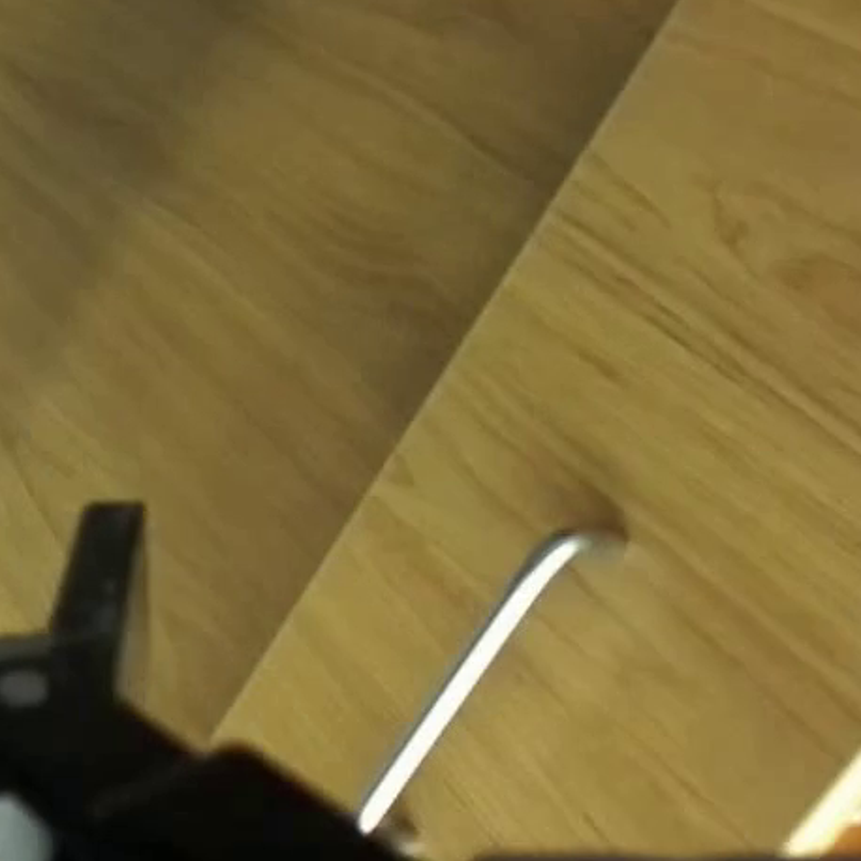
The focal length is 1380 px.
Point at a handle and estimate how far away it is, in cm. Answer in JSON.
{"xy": [572, 542], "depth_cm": 33.1}
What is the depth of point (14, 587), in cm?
64.1
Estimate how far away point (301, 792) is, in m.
0.095
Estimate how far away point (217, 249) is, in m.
0.583
